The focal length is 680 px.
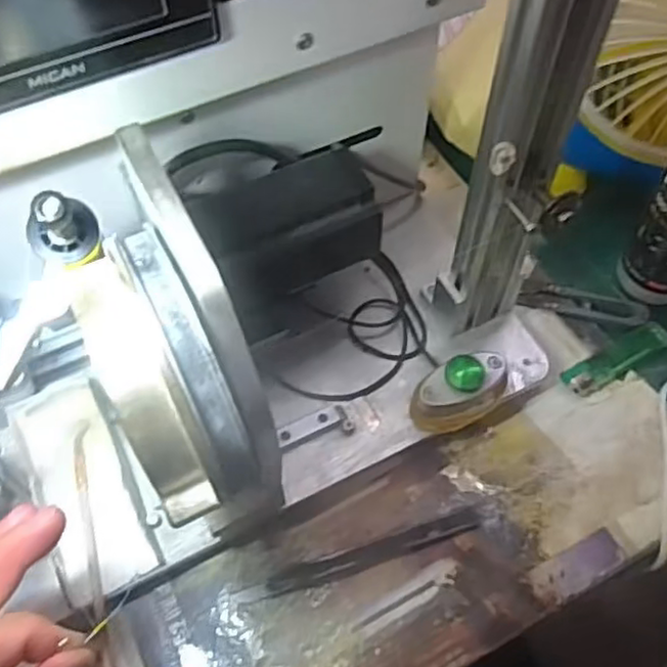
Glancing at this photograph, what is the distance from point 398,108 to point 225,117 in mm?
121

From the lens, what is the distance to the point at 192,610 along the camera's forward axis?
381 mm

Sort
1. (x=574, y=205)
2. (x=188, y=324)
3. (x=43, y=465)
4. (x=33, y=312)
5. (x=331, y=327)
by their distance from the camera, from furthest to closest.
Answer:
1. (x=331, y=327)
2. (x=43, y=465)
3. (x=574, y=205)
4. (x=33, y=312)
5. (x=188, y=324)

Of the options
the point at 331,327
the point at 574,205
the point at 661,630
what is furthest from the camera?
the point at 661,630

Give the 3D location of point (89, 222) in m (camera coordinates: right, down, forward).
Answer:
(-0.099, -0.045, 0.279)

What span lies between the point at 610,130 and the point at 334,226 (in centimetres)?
21.9

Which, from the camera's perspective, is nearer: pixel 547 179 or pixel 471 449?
pixel 547 179

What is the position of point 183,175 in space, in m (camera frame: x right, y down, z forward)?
(-0.088, -0.093, 0.404)

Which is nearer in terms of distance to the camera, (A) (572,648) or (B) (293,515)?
(B) (293,515)

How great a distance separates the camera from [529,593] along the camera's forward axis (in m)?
0.38

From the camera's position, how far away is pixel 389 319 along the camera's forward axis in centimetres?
45.5

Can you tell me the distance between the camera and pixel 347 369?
1.438ft

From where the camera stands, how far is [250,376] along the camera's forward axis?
10.39 inches

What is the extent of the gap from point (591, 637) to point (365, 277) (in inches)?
34.44

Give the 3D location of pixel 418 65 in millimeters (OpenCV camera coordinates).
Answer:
(54, -169, 433)

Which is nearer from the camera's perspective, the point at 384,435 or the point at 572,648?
the point at 384,435

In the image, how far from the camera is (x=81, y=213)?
0.903ft

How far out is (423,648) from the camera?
368 mm

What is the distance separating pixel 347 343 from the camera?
1.465 feet

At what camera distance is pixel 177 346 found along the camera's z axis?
0.24 m

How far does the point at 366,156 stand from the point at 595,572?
289mm

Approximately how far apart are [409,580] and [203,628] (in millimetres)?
118

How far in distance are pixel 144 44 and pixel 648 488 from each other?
1.162 ft
